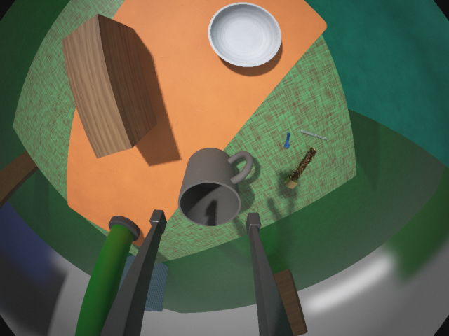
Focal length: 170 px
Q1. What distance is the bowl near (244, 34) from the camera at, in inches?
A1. 7 in

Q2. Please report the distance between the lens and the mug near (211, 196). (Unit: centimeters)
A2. 29 cm

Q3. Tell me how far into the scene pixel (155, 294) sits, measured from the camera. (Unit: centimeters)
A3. 139 cm

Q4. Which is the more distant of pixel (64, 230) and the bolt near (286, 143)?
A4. Pixel (64, 230)

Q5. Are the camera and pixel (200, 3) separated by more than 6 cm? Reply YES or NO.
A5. YES

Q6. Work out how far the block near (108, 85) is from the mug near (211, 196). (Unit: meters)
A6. 0.23 m

